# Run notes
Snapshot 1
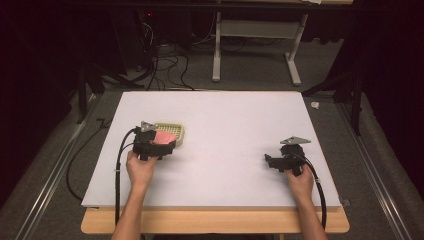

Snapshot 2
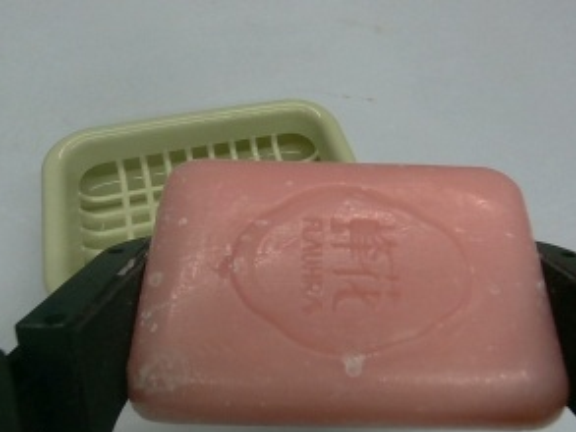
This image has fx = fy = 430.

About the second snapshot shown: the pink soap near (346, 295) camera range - 7.4 centimeters
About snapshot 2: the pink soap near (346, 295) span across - 4.8 centimeters
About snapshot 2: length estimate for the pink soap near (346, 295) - 7.3 centimeters
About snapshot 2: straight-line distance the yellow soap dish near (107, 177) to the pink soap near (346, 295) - 14.3 centimeters
